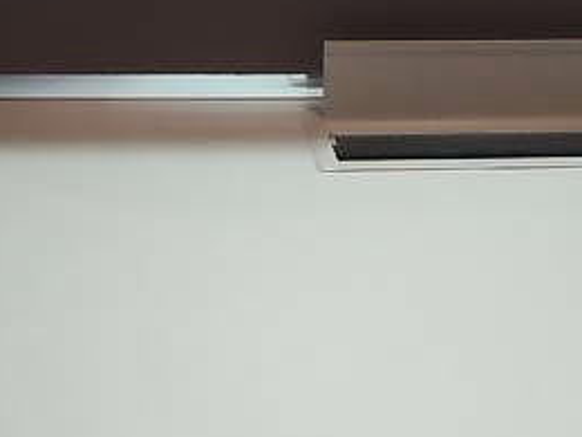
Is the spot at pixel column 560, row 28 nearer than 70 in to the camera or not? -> yes
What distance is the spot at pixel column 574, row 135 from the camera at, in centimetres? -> about 74 cm
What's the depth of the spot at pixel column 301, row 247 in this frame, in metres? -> about 0.56 m
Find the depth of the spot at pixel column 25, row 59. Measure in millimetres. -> about 767 mm
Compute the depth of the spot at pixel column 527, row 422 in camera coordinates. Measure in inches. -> about 16 in
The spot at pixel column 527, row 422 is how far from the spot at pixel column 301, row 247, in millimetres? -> about 189 mm
